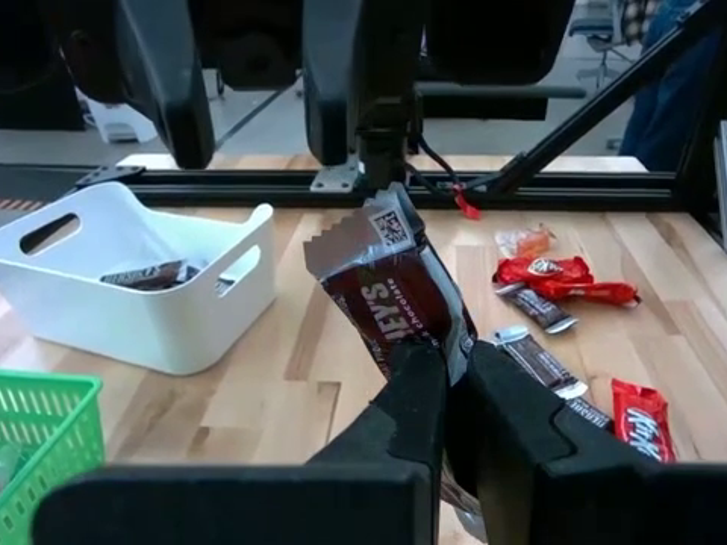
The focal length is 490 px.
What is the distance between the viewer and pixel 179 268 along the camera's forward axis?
1.515 feet

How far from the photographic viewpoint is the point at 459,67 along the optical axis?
154 millimetres

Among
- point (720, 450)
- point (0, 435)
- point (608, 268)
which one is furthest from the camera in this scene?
point (608, 268)

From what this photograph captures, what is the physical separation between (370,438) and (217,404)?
1.003ft

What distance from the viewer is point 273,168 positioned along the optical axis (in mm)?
704

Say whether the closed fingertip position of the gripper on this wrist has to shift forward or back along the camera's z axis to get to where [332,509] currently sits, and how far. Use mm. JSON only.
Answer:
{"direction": "back", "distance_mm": 72}

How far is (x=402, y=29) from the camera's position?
0.437ft

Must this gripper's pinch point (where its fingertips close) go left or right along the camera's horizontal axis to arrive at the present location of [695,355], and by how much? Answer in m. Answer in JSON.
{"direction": "right", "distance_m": 0.234}

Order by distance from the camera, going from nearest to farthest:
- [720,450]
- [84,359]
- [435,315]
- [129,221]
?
[435,315], [720,450], [84,359], [129,221]

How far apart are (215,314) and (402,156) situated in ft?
0.995

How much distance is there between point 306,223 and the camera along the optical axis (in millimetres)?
562

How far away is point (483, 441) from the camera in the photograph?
0.078 m

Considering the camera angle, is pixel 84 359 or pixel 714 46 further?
pixel 714 46

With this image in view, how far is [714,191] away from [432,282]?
57.7cm

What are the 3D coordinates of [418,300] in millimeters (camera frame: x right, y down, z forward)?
(11, 5, 95)

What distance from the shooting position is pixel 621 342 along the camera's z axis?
368 mm

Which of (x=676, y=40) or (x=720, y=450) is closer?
(x=720, y=450)

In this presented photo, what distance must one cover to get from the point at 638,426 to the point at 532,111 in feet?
2.464

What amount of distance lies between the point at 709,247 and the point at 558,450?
0.539 m

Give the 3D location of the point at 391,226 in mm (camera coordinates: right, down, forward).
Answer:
(6, -9, 94)

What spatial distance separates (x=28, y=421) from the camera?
31.0cm

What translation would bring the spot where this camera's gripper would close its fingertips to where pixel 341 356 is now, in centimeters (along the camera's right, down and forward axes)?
(-3.6, 4.4, 26.7)

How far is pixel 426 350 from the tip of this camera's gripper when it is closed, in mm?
12

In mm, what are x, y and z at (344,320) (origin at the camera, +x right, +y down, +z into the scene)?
(-15, 40, 413)

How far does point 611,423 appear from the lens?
0.969 feet

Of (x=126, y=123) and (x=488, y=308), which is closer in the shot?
(x=488, y=308)

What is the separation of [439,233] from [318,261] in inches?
17.34
